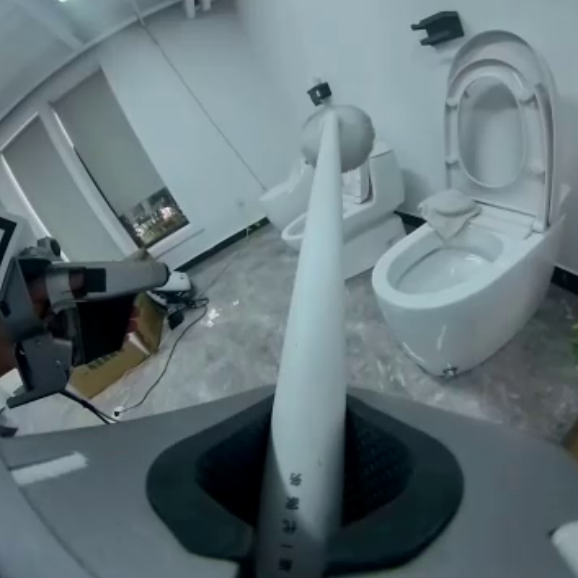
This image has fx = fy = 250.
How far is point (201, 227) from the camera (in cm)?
270.4
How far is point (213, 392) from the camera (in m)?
1.12
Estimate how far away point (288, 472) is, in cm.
5.8
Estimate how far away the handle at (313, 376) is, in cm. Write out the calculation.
Actual size ≈ 2.3 cm
Edge pixels: (278, 373), (343, 380)
Size in pixels = √((343 − 278)² + (380 − 373)²) = 65 px
Distance from the camera = focal length × actual size ÷ size in pixels = 250 × 2.3 ÷ 65 = 8.8 cm
